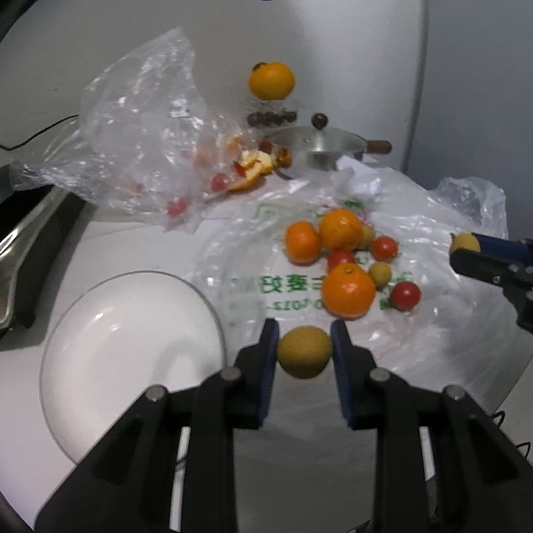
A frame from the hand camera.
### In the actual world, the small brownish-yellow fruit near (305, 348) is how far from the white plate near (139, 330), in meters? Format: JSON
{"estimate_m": 0.160}

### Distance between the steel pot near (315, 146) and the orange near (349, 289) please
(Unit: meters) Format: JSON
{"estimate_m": 0.265}

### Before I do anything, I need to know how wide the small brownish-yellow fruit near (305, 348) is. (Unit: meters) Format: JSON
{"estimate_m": 0.024}

